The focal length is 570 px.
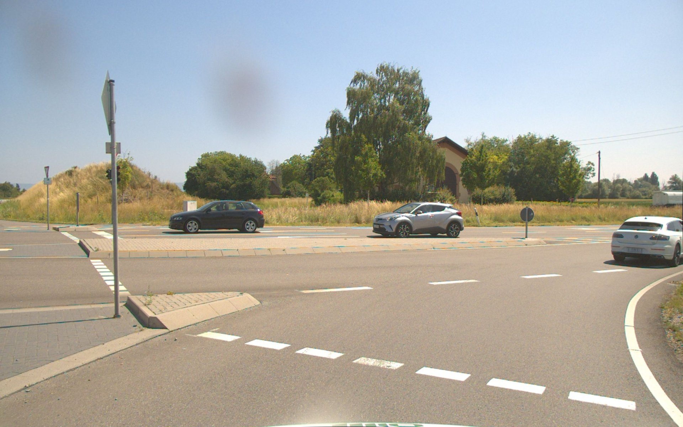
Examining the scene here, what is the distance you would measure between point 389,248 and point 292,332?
1298 cm

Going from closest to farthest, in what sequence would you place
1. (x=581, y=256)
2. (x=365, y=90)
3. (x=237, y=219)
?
(x=581, y=256), (x=237, y=219), (x=365, y=90)

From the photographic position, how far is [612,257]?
59.9ft

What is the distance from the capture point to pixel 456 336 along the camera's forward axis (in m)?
7.12

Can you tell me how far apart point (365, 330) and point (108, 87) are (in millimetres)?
4388

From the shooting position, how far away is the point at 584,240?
26.1 meters

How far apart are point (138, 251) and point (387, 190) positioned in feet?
157

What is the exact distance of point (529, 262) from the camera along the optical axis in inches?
678

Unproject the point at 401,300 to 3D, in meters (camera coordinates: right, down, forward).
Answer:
(0.91, 1.46, 9.70)

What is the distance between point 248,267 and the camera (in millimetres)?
13993

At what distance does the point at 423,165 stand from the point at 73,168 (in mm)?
40881

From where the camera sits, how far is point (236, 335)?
6795 millimetres

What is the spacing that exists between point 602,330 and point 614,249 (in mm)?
10804

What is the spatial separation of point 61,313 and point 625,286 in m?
11.1

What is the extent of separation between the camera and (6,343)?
6141mm

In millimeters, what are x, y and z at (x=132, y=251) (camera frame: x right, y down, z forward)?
(-5904, 1084, 15808)

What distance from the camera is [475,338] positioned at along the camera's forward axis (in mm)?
6973

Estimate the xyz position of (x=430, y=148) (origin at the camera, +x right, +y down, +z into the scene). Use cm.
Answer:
(949, -661, 6507)

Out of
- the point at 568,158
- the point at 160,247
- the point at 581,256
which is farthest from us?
the point at 568,158

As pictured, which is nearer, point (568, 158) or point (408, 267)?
point (408, 267)

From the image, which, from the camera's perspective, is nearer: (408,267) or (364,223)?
(408,267)

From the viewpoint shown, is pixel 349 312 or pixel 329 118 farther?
pixel 329 118

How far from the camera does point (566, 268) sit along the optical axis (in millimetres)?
15877
